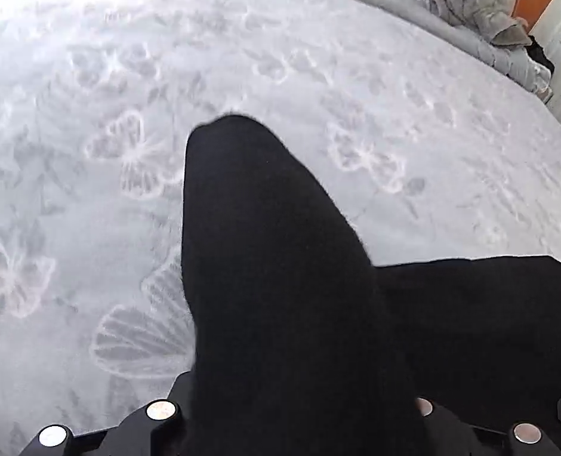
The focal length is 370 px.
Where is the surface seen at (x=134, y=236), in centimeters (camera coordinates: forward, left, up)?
(27.4, 11.4, -0.6)

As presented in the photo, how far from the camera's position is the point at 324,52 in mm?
614

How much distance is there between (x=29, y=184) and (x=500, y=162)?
708mm

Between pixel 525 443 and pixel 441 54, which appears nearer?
pixel 525 443

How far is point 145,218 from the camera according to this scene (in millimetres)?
288

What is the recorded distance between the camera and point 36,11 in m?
0.453

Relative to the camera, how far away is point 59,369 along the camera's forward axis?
195mm

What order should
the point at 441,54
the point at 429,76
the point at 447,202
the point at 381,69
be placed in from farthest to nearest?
1. the point at 441,54
2. the point at 429,76
3. the point at 381,69
4. the point at 447,202

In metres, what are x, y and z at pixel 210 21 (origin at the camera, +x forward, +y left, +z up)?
(0.561, 0.122, 0.356)

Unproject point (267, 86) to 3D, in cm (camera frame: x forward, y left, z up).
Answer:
(47.0, 1.8, 18.9)

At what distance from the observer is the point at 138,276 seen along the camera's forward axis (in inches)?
10.05

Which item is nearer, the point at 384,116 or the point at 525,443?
the point at 525,443

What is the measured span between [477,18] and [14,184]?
1518 mm

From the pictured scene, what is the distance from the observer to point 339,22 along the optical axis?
0.772m

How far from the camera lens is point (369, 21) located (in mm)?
885

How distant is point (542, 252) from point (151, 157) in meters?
0.547

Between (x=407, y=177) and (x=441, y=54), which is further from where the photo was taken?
(x=441, y=54)

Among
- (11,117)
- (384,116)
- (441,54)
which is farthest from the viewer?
(441,54)

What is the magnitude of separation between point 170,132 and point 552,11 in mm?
2699

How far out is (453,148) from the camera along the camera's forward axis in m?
0.547

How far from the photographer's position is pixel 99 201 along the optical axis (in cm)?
28.3

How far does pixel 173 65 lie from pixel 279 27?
28.7 centimetres

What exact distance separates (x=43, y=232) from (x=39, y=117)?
15.2cm
